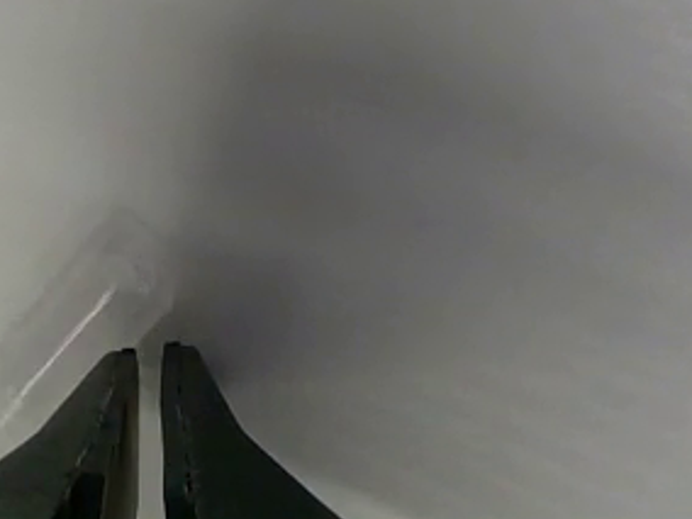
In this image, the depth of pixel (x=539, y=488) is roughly 14.2 centimeters.
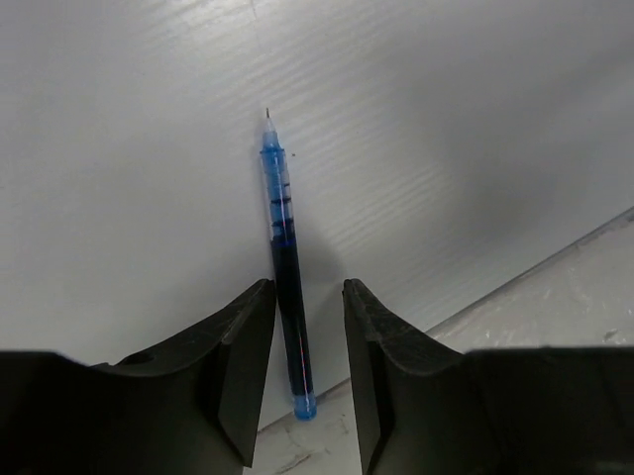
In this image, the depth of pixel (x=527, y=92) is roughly 15.0 centimeters.
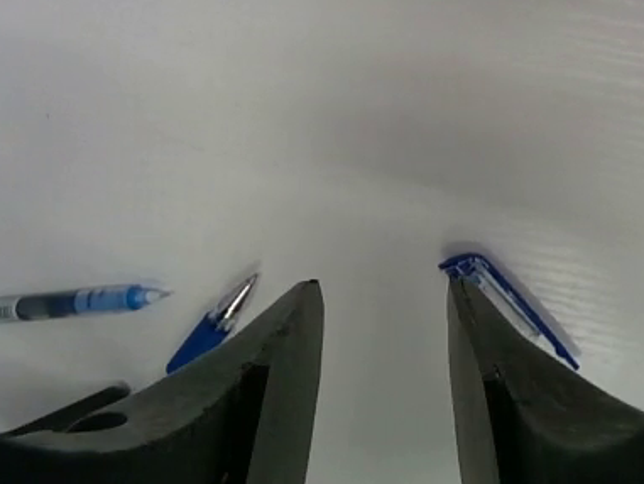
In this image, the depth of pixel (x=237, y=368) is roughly 9.8 centimeters.
